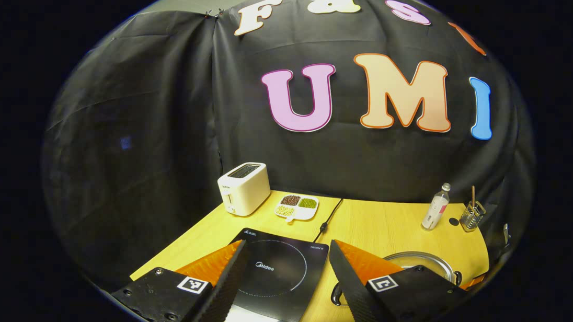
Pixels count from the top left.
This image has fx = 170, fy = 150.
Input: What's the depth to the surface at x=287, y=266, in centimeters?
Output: 31.0cm
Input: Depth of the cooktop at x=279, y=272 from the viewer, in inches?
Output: 11.5in
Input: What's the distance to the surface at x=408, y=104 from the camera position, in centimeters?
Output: 41.9cm
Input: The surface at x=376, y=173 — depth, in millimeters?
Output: 576mm
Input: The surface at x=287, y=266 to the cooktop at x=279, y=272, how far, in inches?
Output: 1.0in
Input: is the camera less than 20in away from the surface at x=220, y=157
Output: no
